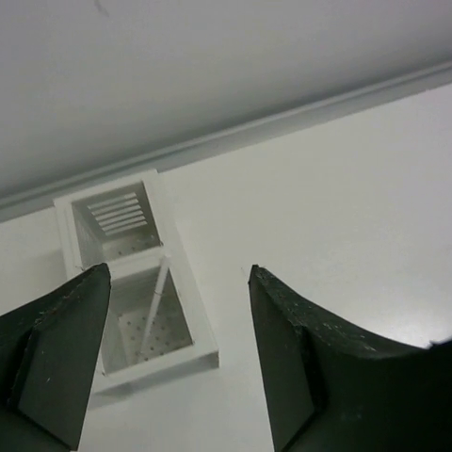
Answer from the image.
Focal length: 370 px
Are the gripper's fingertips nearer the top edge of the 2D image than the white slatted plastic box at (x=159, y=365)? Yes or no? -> yes
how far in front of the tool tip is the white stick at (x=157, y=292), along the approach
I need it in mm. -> 86 mm
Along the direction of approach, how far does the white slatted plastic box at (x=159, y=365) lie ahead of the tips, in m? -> 0.02 m
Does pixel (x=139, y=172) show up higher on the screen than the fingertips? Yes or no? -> yes
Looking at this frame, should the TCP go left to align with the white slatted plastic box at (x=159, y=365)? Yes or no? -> yes
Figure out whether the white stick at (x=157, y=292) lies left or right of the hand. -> left
